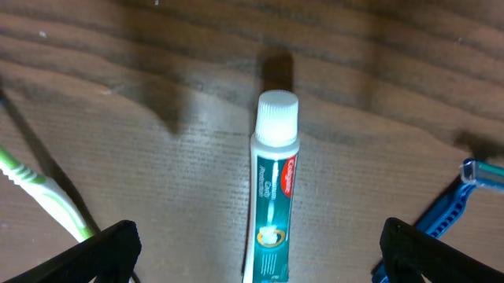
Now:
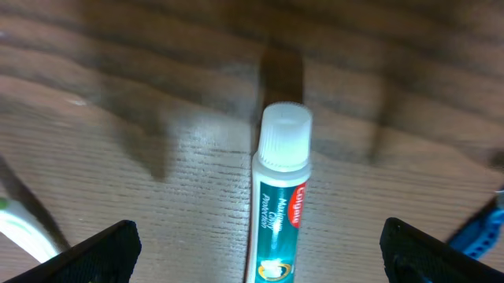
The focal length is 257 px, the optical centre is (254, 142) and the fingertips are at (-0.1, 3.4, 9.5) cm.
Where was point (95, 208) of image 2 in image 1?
[116, 185]
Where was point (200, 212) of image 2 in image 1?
[207, 188]
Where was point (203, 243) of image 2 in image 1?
[209, 216]
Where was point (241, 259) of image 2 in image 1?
[242, 231]
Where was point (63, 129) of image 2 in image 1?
[92, 115]
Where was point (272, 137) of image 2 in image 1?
[266, 118]
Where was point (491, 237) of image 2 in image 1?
[458, 208]
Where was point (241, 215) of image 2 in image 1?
[242, 191]
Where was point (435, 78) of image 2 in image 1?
[403, 69]
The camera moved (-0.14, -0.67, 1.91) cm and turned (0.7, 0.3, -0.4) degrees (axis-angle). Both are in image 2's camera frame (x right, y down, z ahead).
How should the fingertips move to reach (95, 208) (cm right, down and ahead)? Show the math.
Same point in image 1: (116, 185)
Lens distortion: small
Without the rotation = (116, 185) rotated by (-0.7, -0.3, 0.4) degrees = (114, 187)
Parallax in y = 187 − 208 = -21 px
Pixels from centre = 187 − 142 = 45 px
Depth = (focal length × move down − pixels from centre × move ahead) ÷ parallax = (257 × (-0.67) − 45 × 1.91) ÷ (-21) = (-172.19 − 85.95) ÷ (-21) = -258.14 ÷ (-21) = 12.3 cm
Right of the camera = (x − centre x) × depth ÷ focal length = (95 − 254) × 12.3 ÷ 257 = -7.6 cm
Down from the camera = (y − centre y) × depth ÷ focal length = (208 − 142) × 12.3 ÷ 257 = 3.2 cm
From the fingertips = (right, down, depth) − fingertips = (-7.6, 3.2, 12.3) − (-0.1, 3.4, 9.5) = (-7.5, -0.2, 2.8) cm
Between the fingers? no
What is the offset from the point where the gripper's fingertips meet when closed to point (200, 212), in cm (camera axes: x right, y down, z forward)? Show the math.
Same point in image 1: (207, 188)
Lens distortion: small
Without the rotation = (207, 188) rotated by (-0.7, -0.3, 0.4) degrees = (205, 191)
Parallax in y = 191 − 212 = -21 px
Pixels from centre = 191 − 142 = 49 px
Depth = (focal length × move down − pixels from centre × move ahead) ÷ parallax = (257 × (-0.67) − 49 × 1.91) ÷ (-21) = (-172.19 − 93.59) ÷ (-21) = -265.78 ÷ (-21) = 12.7 cm
Right of the camera = (x − centre x) × depth ÷ focal length = (200 − 254) × 12.7 ÷ 257 = -2.7 cm
Down from the camera = (y − centre y) × depth ÷ focal length = (212 − 142) × 12.7 ÷ 257 = 3.5 cm
From the fingertips = (right, down, depth) − fingertips = (-2.7, 3.5, 12.7) − (-0.1, 3.4, 9.5) = (-2.6, 0.1, 3.2) cm
Between the fingers? no
